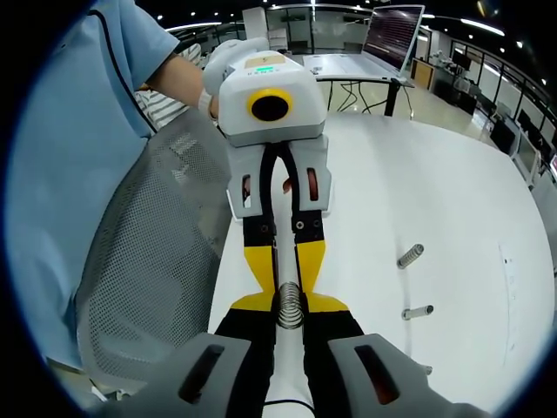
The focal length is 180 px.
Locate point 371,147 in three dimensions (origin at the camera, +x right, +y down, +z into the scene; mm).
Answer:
(194, -150, 371)

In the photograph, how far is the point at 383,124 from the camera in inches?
16.90

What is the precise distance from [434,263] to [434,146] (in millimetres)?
357

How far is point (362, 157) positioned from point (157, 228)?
0.395m

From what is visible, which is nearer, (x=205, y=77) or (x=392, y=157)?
(x=205, y=77)

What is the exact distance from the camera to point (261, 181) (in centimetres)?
13.9

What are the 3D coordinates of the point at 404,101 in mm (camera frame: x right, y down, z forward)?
(1972, -1869, 2193)

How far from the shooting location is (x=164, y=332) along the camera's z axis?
17.5 centimetres

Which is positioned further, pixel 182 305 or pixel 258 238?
pixel 182 305

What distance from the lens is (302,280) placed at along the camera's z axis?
12.6 centimetres

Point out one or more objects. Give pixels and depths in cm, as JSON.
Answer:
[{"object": "spring", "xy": [290, 307], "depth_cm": 10.4}]

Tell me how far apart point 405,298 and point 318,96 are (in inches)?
10.11

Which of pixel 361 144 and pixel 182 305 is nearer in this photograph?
pixel 182 305

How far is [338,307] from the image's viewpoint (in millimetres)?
85

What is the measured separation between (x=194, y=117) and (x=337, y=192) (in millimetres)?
286

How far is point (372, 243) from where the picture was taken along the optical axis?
249 millimetres

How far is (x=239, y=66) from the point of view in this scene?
86 mm

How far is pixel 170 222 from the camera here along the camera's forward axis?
0.761 feet
